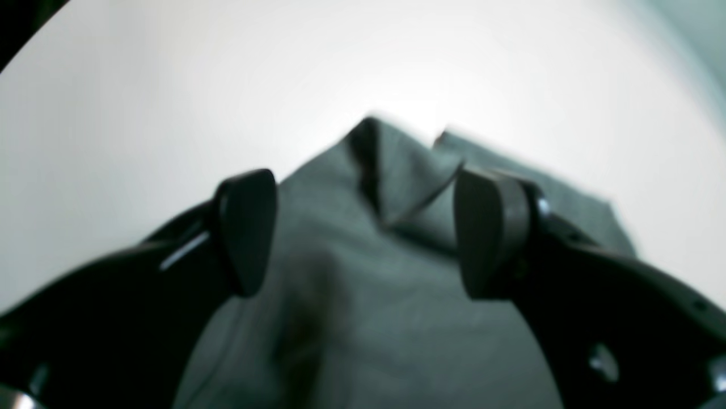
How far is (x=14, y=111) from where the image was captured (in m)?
0.15

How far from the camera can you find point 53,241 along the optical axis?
5.83 inches

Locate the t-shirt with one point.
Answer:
[397,187]
